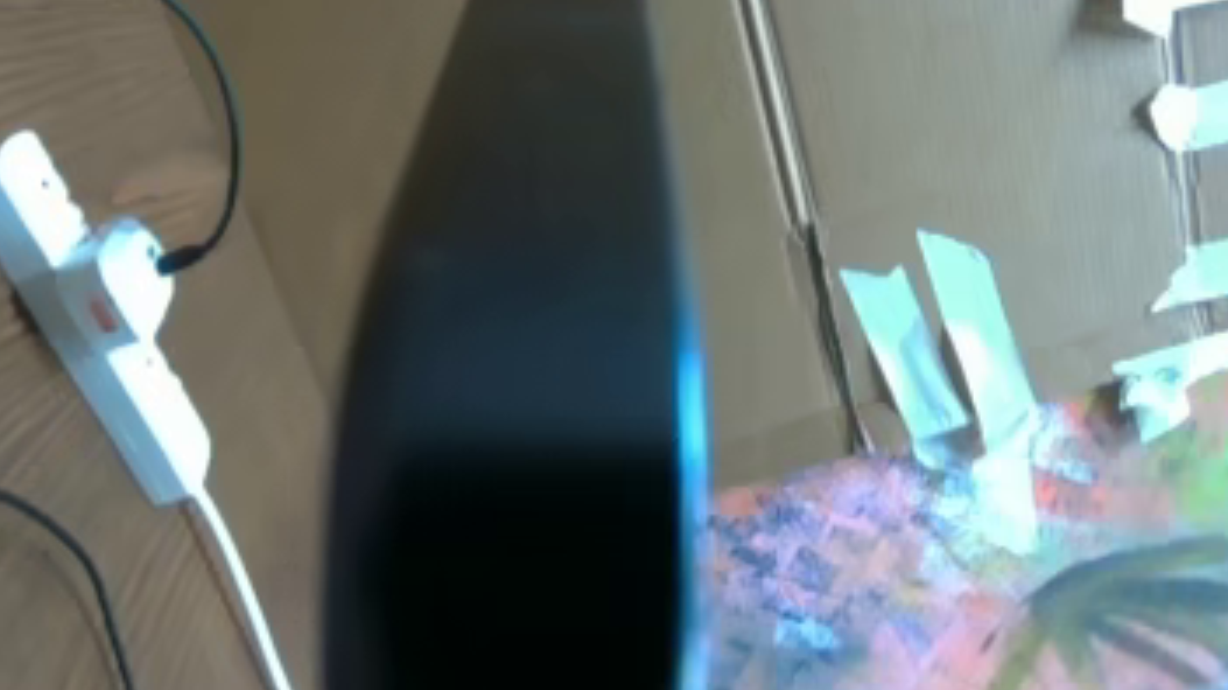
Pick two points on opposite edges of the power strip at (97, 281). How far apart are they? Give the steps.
Real span ≈ 20.2 cm
Edges: (8, 141), (209, 457)
Span in pixels = √((209 − 8)² + (457 − 141)²) = 375 px
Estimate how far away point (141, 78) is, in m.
0.798
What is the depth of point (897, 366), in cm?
100.8
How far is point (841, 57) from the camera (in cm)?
90.4
